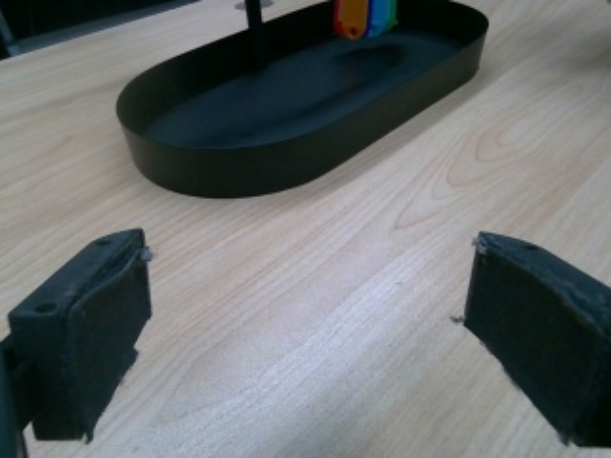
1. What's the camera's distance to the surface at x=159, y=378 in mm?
Approximately 147 mm.
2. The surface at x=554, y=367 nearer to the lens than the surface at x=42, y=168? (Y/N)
Y
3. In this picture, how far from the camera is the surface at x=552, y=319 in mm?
Estimated at 74 mm.
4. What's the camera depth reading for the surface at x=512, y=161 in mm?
The depth is 240 mm.
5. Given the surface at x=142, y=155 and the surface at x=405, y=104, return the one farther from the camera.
The surface at x=405, y=104 sits farther back.
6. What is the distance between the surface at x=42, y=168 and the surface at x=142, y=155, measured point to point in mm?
83 mm
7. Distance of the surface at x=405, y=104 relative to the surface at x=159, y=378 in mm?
Estimated: 212 mm.
